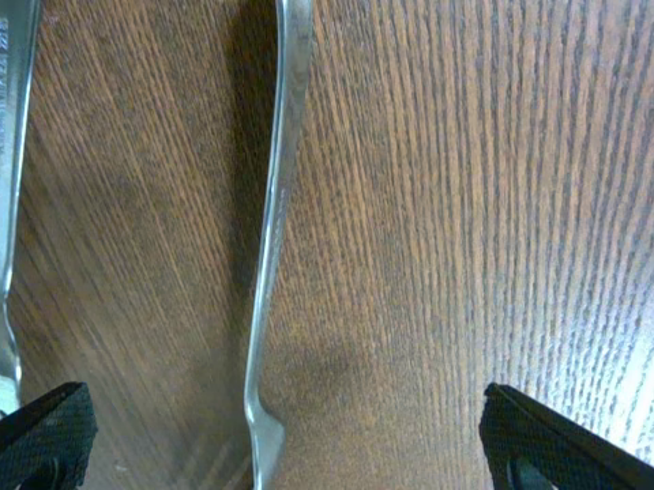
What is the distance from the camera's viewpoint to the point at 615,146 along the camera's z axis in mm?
112

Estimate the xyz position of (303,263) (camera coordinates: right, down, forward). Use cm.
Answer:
(-0.7, 0.5, 12.4)

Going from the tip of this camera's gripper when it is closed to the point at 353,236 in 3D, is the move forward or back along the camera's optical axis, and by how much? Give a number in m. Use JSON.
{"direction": "forward", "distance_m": 0.026}

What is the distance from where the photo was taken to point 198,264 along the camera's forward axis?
0.405ft

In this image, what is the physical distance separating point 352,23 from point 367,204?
0.141ft

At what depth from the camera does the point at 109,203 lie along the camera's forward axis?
4.48 inches

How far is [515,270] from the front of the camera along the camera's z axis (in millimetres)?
127

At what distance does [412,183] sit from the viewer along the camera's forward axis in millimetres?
114

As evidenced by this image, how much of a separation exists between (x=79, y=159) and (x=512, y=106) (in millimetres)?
107

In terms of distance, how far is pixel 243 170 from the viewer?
111 millimetres

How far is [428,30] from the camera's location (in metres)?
0.098

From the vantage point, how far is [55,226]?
11.6cm

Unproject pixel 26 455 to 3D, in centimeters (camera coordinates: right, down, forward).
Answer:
(-4.9, 3.5, 6.7)

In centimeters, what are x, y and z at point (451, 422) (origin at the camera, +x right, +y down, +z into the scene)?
(4.2, 6.0, 15.5)

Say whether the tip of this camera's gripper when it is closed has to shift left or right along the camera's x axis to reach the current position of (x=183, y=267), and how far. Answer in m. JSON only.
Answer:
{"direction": "left", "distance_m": 0.031}

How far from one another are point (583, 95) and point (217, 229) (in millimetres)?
94

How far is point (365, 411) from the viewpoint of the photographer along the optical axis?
0.151 metres

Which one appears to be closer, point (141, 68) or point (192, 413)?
point (141, 68)

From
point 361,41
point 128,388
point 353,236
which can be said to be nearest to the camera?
point 361,41

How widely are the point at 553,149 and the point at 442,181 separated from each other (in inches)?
1.05

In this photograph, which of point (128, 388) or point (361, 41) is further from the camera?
point (128, 388)

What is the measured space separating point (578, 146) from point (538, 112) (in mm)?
14

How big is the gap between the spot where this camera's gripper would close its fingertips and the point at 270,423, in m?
0.066

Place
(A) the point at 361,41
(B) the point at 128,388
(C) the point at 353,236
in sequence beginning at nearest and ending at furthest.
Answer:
1. (A) the point at 361,41
2. (C) the point at 353,236
3. (B) the point at 128,388

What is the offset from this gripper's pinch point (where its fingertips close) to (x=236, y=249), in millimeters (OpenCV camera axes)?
(-15, -33, 27)

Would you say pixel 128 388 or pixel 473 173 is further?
pixel 128 388
